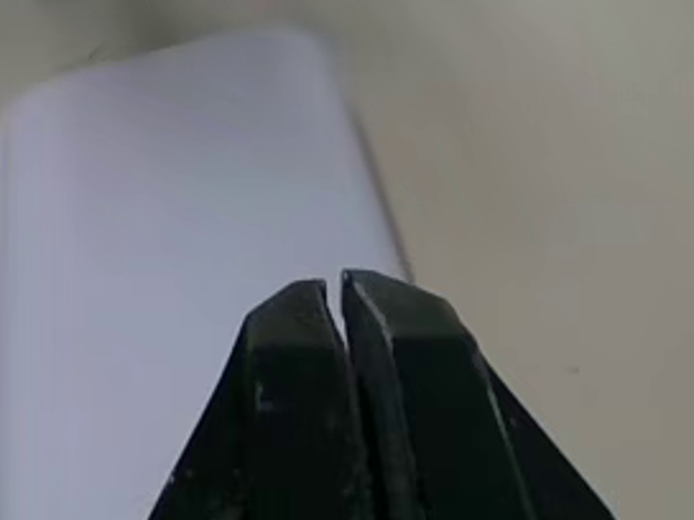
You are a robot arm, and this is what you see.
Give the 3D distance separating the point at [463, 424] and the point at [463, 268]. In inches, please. 6.1 in
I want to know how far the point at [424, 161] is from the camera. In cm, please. 24.5 cm
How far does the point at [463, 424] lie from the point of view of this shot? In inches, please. 2.8 in
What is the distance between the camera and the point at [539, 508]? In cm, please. 6.8 cm
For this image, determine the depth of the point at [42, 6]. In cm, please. 30.0 cm
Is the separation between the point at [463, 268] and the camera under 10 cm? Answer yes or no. no
